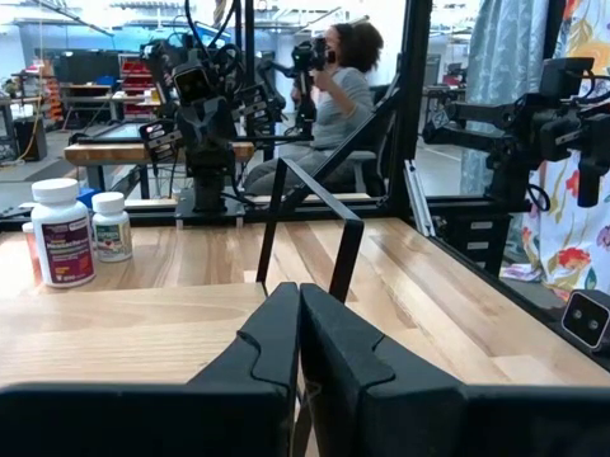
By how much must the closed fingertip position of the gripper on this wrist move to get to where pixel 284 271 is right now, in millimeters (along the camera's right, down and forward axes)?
(-30, 38, 454)

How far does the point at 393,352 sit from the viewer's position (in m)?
0.069

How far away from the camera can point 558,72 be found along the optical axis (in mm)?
619

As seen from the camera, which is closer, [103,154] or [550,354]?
[550,354]

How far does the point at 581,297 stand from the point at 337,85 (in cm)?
126.8

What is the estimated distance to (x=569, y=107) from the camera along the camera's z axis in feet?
2.030

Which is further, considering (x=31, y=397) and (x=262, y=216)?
(x=262, y=216)

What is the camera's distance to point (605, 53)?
84.98 inches

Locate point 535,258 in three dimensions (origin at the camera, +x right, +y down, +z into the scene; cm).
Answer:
(121.8, 15.9, 229.4)

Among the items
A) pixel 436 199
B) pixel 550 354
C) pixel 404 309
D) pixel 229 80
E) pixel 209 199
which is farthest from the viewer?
pixel 436 199

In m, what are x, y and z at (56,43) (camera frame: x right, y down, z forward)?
(-2.588, -1.931, 4.044)

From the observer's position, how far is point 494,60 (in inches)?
100.41

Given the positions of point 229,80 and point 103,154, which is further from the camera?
point 103,154

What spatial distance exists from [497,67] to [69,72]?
4047 mm

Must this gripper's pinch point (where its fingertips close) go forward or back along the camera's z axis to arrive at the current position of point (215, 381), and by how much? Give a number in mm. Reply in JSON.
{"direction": "back", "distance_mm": 53}

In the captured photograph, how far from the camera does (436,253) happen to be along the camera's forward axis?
0.636 metres

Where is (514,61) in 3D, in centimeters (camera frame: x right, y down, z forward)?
(121.3, -97.6, 251.2)

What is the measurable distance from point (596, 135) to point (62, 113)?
4913mm

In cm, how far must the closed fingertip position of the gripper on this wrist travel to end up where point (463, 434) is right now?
7.4

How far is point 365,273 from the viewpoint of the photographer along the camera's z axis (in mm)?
563

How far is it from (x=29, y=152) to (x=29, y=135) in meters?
0.207

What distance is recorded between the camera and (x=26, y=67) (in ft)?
13.333

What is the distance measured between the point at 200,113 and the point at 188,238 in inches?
8.21

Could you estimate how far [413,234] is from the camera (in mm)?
711

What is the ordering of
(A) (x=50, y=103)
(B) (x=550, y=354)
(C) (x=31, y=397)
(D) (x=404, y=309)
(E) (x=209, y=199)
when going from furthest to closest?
1. (A) (x=50, y=103)
2. (E) (x=209, y=199)
3. (D) (x=404, y=309)
4. (B) (x=550, y=354)
5. (C) (x=31, y=397)

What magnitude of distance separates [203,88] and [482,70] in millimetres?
2593

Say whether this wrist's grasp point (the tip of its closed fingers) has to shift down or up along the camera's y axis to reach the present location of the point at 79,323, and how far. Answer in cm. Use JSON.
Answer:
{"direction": "down", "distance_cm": 6.3}
